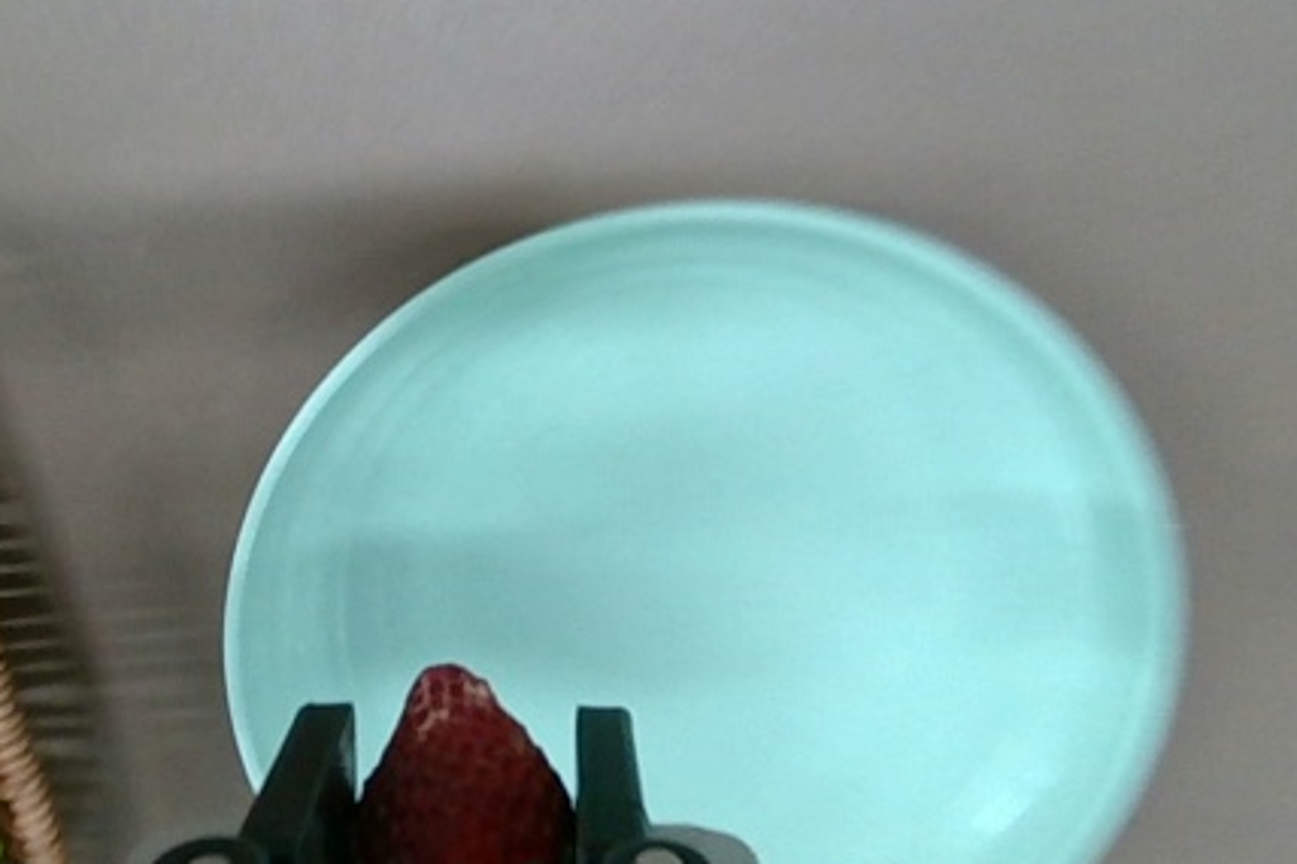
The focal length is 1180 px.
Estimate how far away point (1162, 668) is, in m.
0.244
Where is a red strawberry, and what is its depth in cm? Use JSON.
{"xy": [459, 862], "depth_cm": 14.4}
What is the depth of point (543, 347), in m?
0.246
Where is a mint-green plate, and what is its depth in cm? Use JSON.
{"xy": [762, 477], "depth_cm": 25.6}
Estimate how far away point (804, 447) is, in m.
0.254
